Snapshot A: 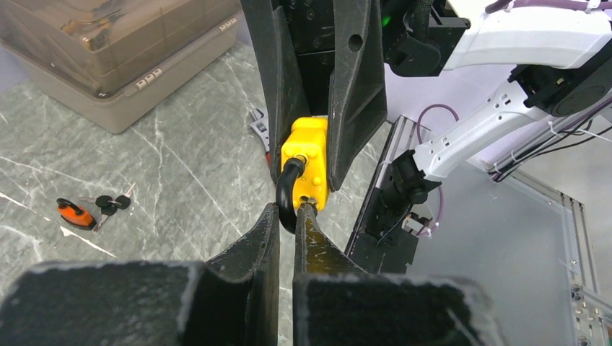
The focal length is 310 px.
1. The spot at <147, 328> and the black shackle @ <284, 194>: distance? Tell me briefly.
Looks like 11.4 centimeters.
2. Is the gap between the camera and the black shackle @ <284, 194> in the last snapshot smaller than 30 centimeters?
yes
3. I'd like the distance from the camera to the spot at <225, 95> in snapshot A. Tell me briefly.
72.0 centimeters or so.
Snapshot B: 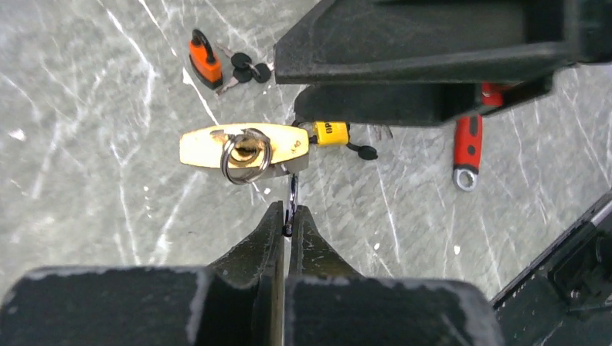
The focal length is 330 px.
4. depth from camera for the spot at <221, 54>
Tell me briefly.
40.7 centimeters or so.
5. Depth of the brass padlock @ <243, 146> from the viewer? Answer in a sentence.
That's 9.6 centimeters.
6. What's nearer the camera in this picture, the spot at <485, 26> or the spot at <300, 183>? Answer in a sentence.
I'd say the spot at <485, 26>.
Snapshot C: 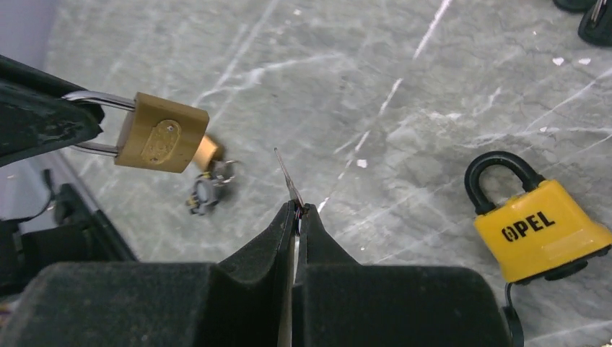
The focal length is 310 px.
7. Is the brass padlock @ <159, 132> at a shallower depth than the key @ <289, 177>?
yes
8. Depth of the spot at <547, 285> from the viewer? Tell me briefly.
Roughly 16.9 centimeters.
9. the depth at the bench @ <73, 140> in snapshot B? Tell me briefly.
34.6 centimeters from the camera.
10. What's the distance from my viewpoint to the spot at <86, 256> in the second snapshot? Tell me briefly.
Looks like 32.2 centimeters.
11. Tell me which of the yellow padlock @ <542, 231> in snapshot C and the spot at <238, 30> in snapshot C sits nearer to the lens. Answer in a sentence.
The yellow padlock @ <542, 231> in snapshot C is nearer the lens.
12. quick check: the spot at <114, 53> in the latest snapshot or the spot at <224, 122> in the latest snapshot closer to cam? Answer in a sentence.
The spot at <224, 122> in the latest snapshot is nearer the lens.
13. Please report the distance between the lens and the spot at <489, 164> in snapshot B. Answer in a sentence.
It's roughly 45.1 centimeters from the lens.
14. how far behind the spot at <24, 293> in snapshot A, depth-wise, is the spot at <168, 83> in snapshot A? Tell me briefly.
Looks like 59.4 centimeters.
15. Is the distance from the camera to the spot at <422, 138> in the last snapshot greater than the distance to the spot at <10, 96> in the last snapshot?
yes
